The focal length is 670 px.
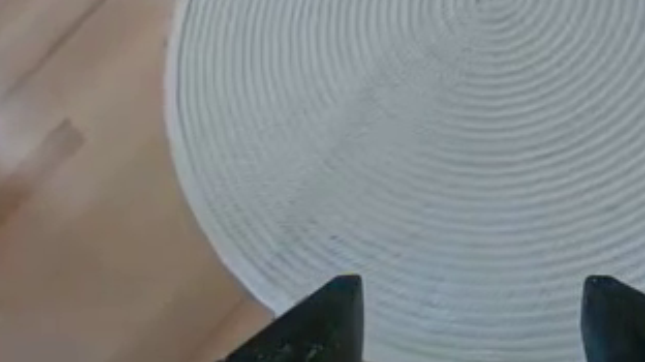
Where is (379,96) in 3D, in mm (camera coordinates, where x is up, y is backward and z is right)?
(42, -334, 29)

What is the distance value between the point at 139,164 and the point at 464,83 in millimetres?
181

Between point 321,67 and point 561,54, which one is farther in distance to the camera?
point 321,67

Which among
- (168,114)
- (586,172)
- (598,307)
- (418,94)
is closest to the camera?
(598,307)

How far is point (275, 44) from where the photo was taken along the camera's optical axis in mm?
369

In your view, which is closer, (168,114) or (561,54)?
(561,54)

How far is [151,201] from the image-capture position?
0.37 m

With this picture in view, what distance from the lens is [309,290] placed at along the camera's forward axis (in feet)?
1.03

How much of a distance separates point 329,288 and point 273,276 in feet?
0.75

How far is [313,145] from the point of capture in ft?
1.11

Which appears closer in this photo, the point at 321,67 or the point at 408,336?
the point at 408,336

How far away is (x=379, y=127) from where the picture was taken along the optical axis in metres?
0.33

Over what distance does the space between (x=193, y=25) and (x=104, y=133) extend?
0.08m

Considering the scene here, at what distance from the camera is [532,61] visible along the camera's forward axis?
0.31 metres

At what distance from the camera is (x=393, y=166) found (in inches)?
12.53

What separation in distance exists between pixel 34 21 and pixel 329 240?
25.9cm

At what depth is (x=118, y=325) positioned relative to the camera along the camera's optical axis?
34.9 cm

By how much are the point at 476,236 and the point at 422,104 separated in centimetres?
7.2

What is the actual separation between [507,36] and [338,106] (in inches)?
3.58

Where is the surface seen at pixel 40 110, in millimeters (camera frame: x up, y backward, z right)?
(41, -420, -164)

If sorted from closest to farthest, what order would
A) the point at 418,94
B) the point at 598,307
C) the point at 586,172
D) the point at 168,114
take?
the point at 598,307
the point at 586,172
the point at 418,94
the point at 168,114

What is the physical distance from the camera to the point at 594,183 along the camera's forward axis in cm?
27.9

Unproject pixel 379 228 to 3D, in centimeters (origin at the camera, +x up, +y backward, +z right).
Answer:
(-2.2, -31.1, 2.7)
